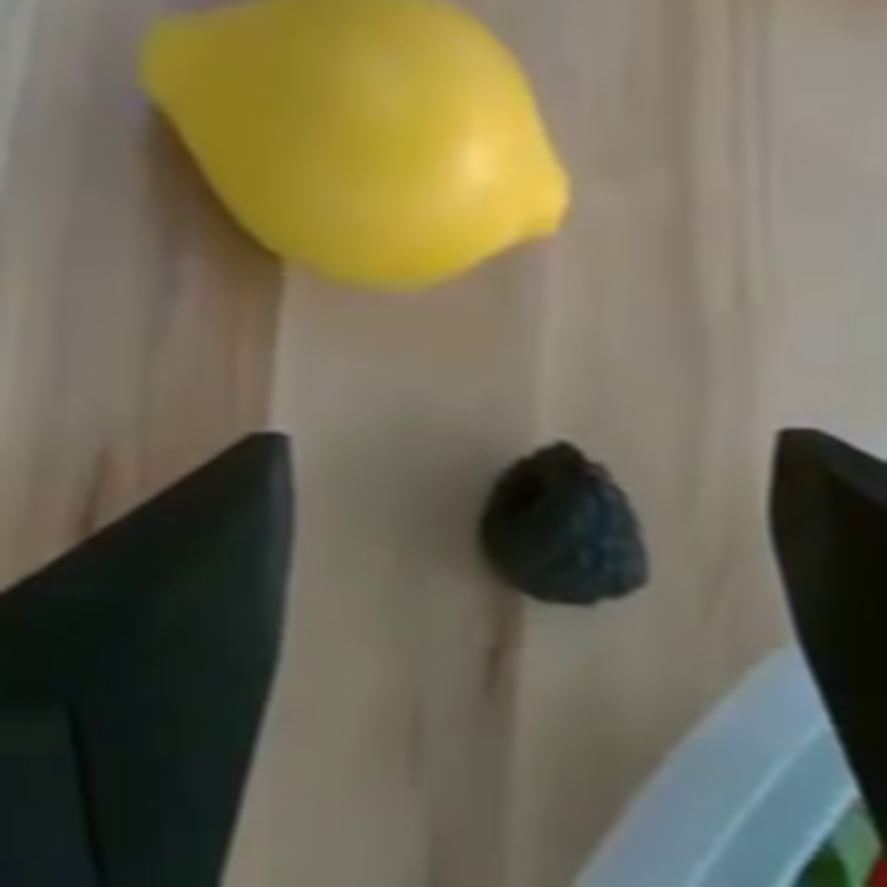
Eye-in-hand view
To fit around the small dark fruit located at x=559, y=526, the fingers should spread 1.0 inches.
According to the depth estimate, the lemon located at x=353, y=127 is 5.6 inches from the camera.
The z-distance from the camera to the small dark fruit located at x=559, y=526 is 6.3 inches.
